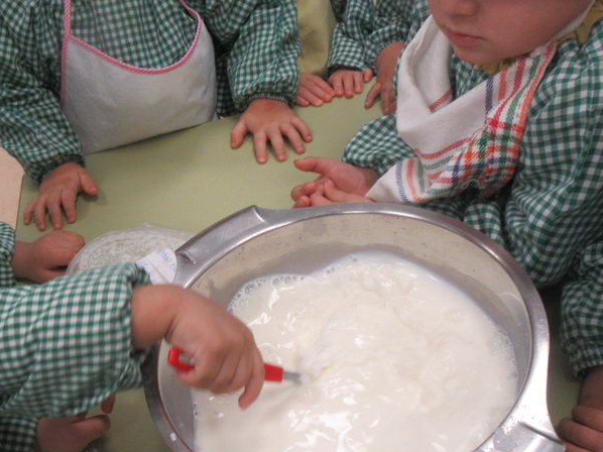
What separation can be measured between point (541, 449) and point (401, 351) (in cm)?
24

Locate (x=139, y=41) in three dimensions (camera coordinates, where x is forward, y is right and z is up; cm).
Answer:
(110, -26, 29)

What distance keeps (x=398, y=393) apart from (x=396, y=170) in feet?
1.03

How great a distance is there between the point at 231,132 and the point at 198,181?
0.12 m

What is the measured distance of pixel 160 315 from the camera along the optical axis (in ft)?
2.01

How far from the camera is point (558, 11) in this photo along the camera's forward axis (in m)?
0.73

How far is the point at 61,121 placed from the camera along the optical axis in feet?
3.61

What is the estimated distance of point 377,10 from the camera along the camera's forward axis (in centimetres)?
133

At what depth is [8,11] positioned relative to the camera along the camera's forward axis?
102cm

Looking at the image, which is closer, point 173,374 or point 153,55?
point 173,374

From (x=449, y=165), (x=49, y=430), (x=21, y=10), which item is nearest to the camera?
(x=49, y=430)

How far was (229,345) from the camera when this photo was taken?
2.00 feet

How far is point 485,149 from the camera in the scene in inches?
31.7

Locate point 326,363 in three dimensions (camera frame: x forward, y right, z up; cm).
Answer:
(75, 3, -15)

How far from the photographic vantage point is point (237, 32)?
1199 millimetres

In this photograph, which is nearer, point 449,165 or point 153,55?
point 449,165

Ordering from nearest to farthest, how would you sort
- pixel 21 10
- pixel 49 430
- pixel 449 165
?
pixel 49 430 → pixel 449 165 → pixel 21 10

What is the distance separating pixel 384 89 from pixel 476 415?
23.3 inches

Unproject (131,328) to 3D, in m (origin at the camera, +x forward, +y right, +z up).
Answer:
(0.60, -0.15, -0.09)

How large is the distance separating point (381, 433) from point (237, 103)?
651mm

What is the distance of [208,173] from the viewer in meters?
1.04

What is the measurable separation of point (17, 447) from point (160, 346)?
0.19 meters

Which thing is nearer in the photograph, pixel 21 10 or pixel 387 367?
pixel 387 367
